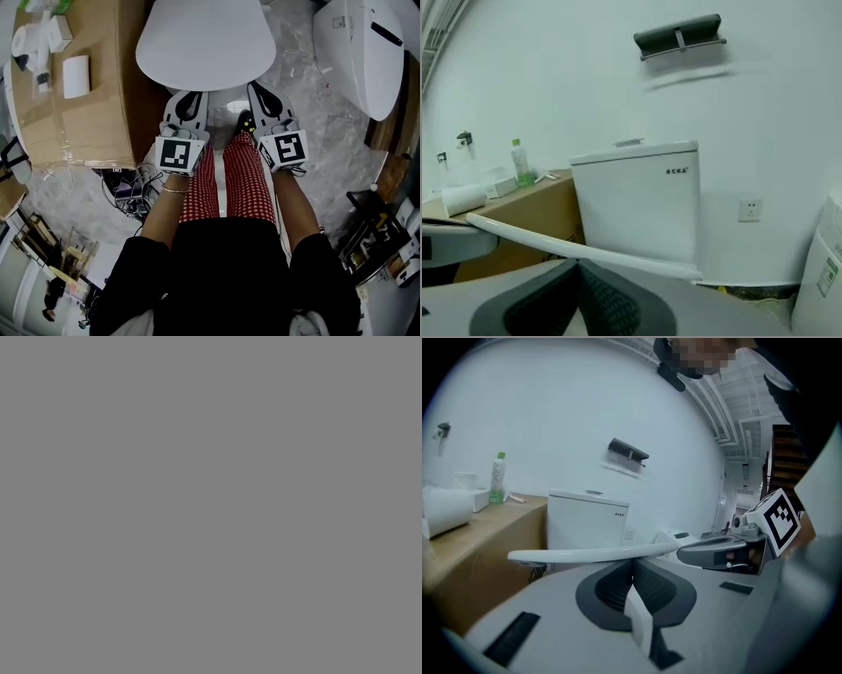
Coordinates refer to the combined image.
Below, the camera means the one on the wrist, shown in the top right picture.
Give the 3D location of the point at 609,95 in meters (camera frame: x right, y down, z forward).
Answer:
(-0.081, -0.297, 0.667)

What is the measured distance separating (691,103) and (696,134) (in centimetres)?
10.5

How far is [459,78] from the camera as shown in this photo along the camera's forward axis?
1.015m

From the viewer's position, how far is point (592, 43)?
635mm

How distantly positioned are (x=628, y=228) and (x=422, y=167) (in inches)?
146.41

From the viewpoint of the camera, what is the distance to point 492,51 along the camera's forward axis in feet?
2.669

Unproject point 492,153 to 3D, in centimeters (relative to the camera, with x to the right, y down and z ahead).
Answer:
(-106.2, -12.2, 100.7)

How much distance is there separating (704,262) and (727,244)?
0.121 meters

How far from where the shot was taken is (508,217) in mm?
304

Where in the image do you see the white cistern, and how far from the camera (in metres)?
(638,201), 0.439 metres

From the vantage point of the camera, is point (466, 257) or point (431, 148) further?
point (431, 148)

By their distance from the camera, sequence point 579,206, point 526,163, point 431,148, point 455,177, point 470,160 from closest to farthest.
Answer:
point 579,206 → point 526,163 → point 470,160 → point 455,177 → point 431,148

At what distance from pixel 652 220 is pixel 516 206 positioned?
0.341 metres

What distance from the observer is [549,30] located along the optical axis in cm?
67.3

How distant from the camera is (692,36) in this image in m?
0.517

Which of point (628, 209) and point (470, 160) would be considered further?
point (470, 160)

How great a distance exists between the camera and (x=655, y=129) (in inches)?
25.30

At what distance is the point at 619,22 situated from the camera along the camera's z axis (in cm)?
58.5
